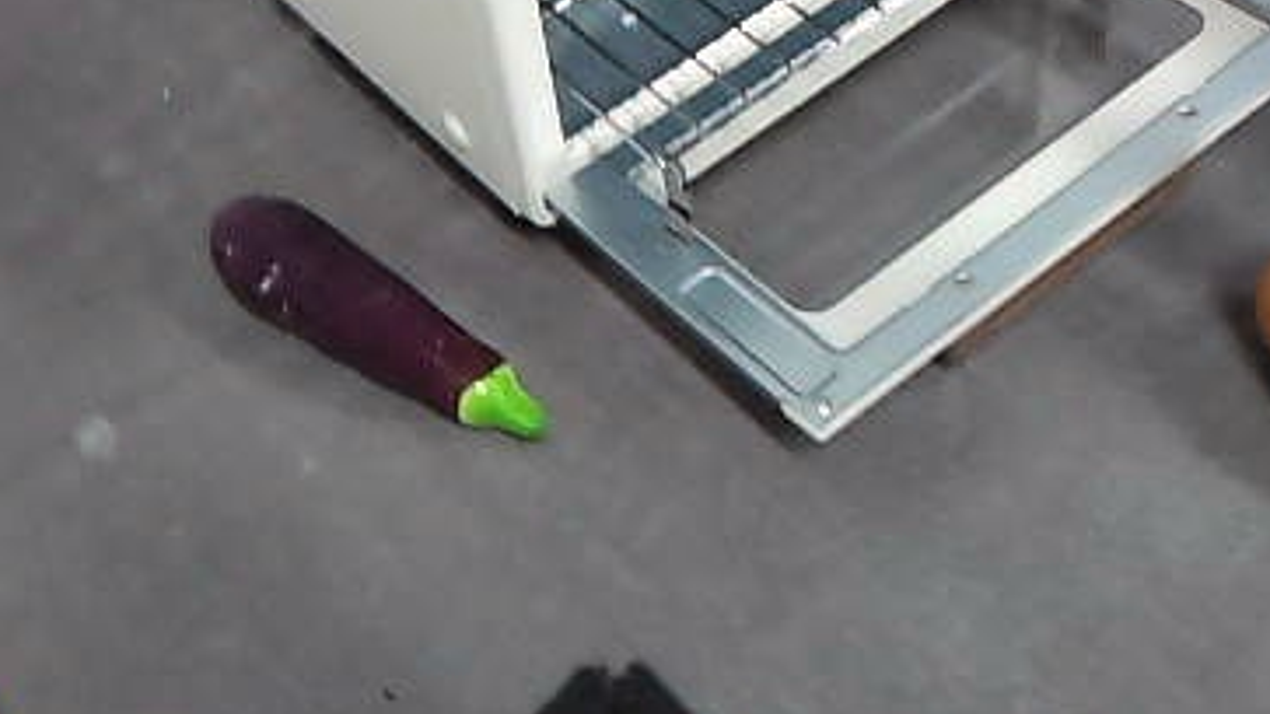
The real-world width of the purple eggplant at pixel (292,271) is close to 3.8 centimeters.
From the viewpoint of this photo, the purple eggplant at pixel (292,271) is 62.4 centimeters away.
